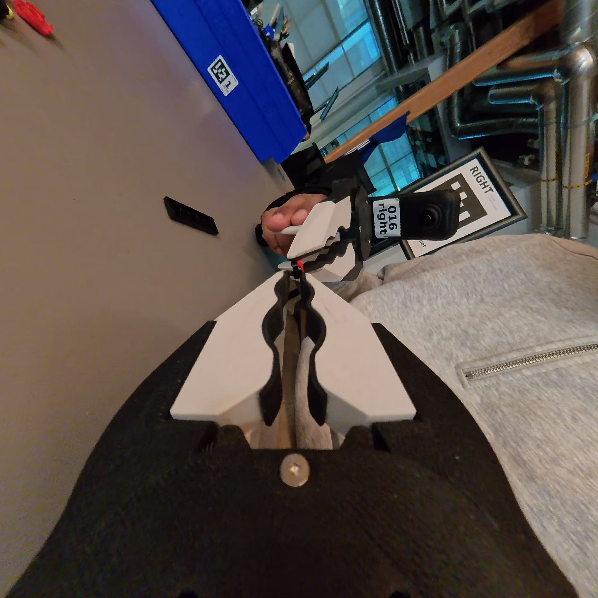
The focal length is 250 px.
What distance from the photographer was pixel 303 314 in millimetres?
323

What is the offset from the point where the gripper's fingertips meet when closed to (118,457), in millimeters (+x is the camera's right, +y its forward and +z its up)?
(-40, -97, -49)

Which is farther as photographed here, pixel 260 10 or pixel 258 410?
pixel 260 10

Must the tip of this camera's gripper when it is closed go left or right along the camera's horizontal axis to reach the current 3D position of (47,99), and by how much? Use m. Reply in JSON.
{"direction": "left", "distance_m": 0.135}

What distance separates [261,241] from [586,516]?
0.327 m

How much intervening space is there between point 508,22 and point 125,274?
14.367 ft

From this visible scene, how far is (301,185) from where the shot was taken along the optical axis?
2.439m

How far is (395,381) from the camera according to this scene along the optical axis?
7.3 centimetres

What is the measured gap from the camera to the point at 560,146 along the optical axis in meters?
2.145

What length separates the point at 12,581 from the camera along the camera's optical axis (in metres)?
0.064

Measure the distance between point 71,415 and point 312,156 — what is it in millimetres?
2558

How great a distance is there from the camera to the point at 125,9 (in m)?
0.266

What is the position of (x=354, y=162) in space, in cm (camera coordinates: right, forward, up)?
(52.0, 236.2, 128.3)

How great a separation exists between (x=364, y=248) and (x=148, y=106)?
235 mm

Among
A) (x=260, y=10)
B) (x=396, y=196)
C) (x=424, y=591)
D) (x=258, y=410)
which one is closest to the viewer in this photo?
(x=424, y=591)

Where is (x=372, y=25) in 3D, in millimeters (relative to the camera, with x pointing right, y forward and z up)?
(1415, 4800, 5235)

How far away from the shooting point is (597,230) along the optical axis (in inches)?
96.38

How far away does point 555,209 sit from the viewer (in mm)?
2440

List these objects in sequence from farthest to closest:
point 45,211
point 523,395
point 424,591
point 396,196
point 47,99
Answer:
point 396,196 > point 523,395 > point 47,99 > point 45,211 > point 424,591

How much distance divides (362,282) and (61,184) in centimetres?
34.2

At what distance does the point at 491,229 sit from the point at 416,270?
0.527 meters

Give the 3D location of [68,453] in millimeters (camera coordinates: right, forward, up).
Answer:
(-76, 82, -51)

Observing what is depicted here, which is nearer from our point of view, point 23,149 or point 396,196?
point 23,149

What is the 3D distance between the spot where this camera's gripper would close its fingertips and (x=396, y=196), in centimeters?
16.6

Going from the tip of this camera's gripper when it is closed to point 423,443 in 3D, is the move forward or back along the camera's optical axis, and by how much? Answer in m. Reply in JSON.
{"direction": "back", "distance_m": 0.094}

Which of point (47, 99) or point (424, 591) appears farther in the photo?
point (47, 99)

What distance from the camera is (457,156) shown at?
3837 mm
